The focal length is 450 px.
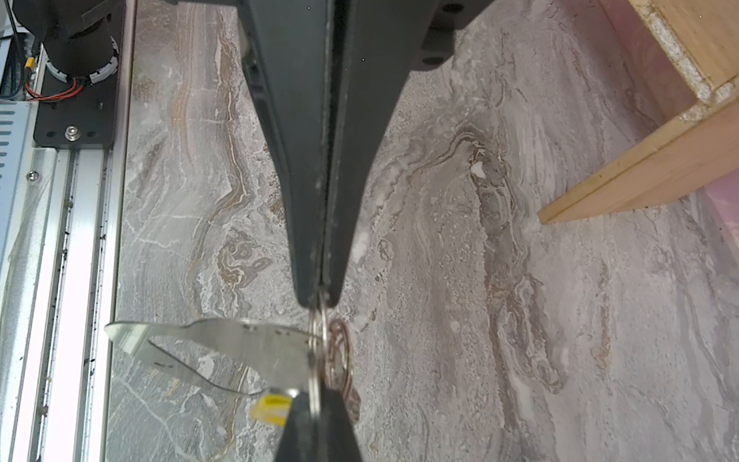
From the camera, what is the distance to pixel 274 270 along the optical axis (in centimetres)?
42.5

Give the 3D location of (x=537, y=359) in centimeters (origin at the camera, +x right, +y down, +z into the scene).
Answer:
(15.7, 11.1, 48.0)

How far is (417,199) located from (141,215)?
0.28 metres

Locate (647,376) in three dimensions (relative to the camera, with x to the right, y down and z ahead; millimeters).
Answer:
(273, 130, 514)

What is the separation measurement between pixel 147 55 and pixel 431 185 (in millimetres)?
348

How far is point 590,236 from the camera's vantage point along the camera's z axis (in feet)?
1.83

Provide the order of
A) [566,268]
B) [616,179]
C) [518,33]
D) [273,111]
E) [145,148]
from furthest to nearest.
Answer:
1. [518,33]
2. [566,268]
3. [616,179]
4. [145,148]
5. [273,111]

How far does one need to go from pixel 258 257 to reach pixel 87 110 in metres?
0.22

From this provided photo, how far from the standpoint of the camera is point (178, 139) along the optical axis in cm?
43.7

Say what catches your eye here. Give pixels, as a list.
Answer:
- keyring [226, 339]

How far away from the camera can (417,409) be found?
1.397 feet

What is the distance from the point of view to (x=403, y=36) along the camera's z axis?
101 millimetres

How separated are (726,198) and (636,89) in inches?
6.84

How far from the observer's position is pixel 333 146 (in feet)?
0.35

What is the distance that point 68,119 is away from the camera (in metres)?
0.40

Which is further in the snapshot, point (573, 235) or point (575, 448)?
point (573, 235)

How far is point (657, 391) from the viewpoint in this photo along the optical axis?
51.1cm

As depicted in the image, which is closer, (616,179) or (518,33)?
(616,179)
